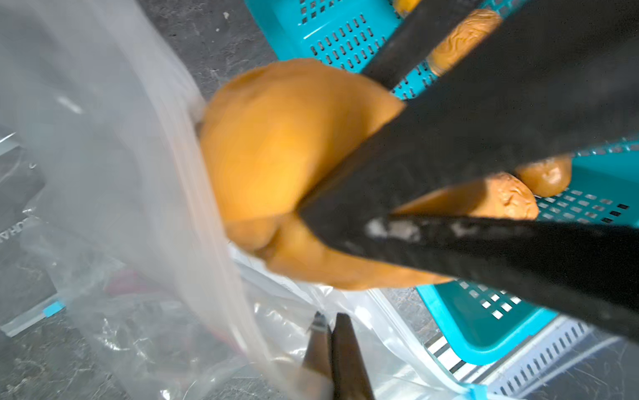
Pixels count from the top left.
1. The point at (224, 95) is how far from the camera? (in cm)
6.5
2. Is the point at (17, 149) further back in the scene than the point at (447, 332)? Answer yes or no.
yes
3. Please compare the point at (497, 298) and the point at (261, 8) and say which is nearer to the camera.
point at (261, 8)
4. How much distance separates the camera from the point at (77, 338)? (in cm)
30.1
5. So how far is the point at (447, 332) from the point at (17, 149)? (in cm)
40.5
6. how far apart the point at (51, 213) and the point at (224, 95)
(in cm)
31.4
